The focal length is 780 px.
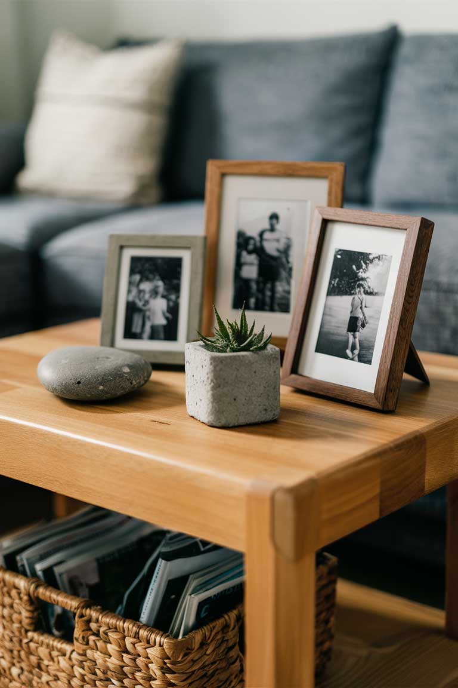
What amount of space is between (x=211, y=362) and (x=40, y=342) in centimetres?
46

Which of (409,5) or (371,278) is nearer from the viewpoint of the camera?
(371,278)

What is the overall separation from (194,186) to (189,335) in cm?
127

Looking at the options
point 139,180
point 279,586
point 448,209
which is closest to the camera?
point 279,586

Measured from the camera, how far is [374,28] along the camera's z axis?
210 cm

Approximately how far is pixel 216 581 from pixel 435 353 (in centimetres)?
48

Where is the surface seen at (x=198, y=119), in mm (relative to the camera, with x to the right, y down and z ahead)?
(-86, -629, 2189)

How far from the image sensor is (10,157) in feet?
7.52

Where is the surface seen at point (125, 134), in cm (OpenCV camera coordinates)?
(-29, -58, 215)

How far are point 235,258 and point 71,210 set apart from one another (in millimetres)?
1061

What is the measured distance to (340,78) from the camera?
6.40 ft

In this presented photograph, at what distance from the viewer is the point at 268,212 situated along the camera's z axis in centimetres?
107

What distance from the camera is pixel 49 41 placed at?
274 cm

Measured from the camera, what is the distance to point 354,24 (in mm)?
2141

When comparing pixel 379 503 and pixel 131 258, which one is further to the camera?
pixel 131 258

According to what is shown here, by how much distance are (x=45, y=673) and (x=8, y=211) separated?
131cm

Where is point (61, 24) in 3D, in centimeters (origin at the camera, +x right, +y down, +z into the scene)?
(-58, -111, 271)

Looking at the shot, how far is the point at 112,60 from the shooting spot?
218 cm

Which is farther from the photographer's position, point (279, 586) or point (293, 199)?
point (293, 199)

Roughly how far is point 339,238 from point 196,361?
246 millimetres

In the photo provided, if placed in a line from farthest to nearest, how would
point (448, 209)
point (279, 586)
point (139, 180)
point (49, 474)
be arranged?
point (139, 180) → point (448, 209) → point (49, 474) → point (279, 586)

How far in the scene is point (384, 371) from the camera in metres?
0.83

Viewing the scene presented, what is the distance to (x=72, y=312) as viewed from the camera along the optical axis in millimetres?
1758
